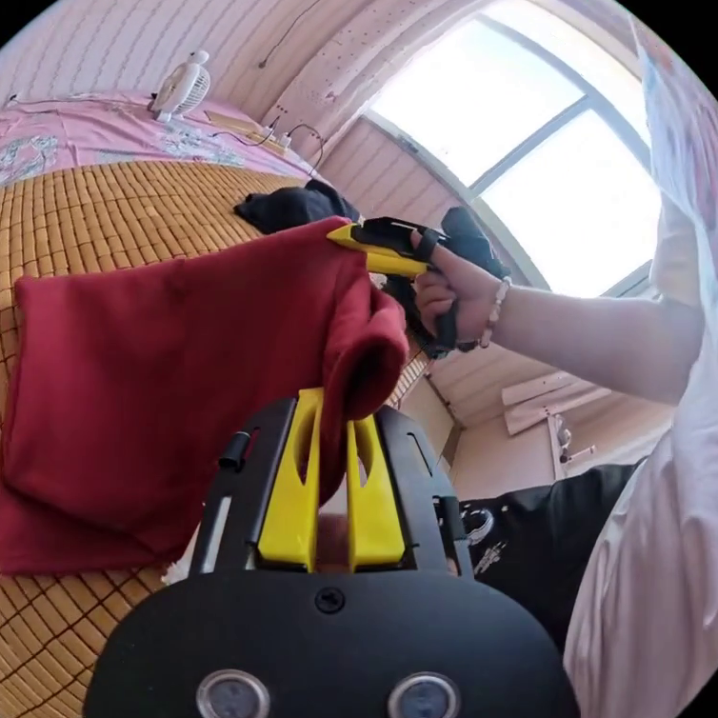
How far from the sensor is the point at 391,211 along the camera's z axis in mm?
1592

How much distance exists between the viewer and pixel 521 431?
147.6 centimetres

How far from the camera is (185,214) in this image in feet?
1.443

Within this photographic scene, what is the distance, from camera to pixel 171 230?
0.397 m

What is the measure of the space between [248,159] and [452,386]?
71.12 inches

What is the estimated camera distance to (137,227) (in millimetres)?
349

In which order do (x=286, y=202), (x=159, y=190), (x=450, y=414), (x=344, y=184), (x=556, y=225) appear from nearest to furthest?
(x=159, y=190) < (x=286, y=202) < (x=556, y=225) < (x=344, y=184) < (x=450, y=414)

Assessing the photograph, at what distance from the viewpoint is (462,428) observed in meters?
1.990

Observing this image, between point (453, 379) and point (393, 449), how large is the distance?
1911 millimetres

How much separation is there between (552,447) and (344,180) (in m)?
2.020

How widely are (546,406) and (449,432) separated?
2.362ft

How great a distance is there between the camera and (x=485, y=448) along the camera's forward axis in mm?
1608

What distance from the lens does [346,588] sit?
0.042 metres

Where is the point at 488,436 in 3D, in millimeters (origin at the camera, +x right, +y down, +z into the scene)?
(906, 516, 1691)

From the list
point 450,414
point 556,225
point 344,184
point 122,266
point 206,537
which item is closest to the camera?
point 206,537

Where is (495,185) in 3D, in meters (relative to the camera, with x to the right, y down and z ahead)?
(0.846, -1.083, 1.353)

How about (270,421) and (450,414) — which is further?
(450,414)

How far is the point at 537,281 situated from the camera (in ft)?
4.782

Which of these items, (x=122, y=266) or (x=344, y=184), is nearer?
(x=122, y=266)

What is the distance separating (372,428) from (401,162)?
1851 millimetres

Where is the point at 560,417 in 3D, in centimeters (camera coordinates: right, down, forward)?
(124.7, 32.0, 135.6)

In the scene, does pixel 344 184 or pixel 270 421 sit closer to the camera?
pixel 270 421

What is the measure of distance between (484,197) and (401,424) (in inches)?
72.49
